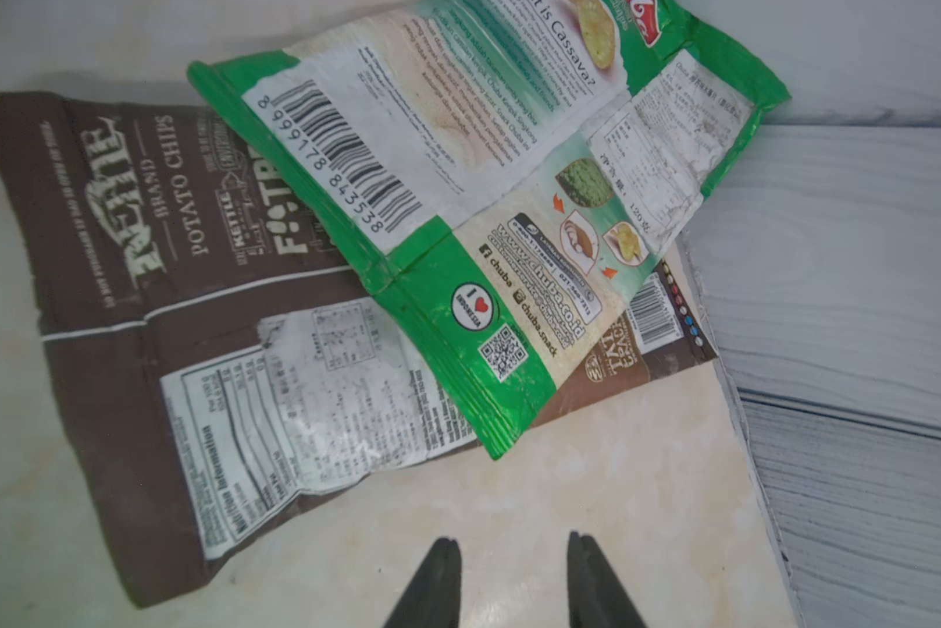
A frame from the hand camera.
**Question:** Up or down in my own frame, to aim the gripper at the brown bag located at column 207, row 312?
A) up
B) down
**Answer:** A

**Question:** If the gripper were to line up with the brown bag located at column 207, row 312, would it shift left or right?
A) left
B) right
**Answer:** A

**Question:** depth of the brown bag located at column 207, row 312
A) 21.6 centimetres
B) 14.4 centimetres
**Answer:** B

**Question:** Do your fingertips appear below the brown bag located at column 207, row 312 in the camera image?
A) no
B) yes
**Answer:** B

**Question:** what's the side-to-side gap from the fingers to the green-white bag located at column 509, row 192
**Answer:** Left 0.5 centimetres.

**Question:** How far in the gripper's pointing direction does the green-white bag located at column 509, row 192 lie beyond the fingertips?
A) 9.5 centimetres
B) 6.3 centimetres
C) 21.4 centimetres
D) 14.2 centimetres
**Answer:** D

